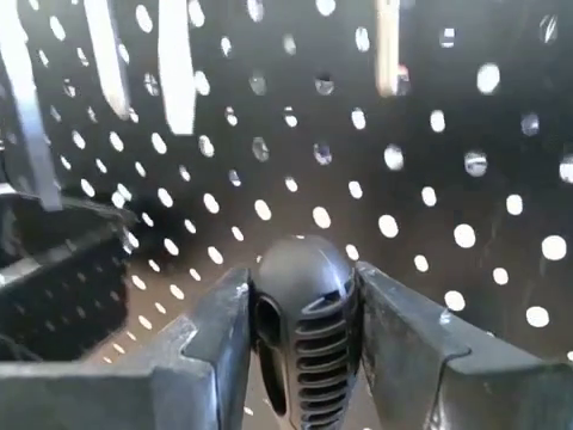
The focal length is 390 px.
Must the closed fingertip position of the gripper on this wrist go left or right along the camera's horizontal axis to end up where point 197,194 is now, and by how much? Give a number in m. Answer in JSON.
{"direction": "left", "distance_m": 0.046}

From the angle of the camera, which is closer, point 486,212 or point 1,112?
point 486,212

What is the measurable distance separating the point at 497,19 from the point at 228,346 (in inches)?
4.39

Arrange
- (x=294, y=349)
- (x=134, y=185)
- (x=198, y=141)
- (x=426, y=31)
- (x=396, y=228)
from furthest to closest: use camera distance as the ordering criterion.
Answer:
(x=134, y=185) > (x=198, y=141) > (x=396, y=228) > (x=426, y=31) > (x=294, y=349)

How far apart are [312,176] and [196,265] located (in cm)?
7.8

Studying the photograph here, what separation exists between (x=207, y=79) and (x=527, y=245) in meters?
0.13

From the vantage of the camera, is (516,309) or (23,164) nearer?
(516,309)

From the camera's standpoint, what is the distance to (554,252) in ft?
0.41

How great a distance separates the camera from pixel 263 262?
0.308ft

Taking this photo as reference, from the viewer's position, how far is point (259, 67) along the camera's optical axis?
14.2 centimetres

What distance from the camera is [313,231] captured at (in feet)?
0.52

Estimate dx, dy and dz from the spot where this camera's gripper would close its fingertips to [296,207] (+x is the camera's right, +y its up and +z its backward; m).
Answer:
(-0.002, 0.021, -0.047)

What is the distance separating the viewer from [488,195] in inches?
4.96

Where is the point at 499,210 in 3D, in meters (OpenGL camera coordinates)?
(0.068, 0.001, -0.126)

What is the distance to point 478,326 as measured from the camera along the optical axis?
0.14 m

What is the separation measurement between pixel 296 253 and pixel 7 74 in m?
0.18

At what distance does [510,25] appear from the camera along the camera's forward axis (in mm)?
108

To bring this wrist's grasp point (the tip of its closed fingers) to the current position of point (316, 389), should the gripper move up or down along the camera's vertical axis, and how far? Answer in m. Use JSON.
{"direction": "down", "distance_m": 0.025}

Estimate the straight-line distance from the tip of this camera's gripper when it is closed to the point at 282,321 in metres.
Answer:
0.03

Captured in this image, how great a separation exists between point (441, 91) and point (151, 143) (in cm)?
12.3

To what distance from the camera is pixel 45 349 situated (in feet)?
0.47

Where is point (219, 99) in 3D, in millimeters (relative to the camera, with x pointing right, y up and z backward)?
(-27, 46, -154)

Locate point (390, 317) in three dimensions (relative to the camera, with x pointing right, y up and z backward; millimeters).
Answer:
(22, -21, -82)

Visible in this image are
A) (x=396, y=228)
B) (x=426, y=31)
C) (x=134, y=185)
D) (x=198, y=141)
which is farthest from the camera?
(x=134, y=185)

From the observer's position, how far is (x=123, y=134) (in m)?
0.18

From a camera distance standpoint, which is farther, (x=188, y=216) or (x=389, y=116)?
(x=188, y=216)

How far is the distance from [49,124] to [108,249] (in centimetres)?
8.4
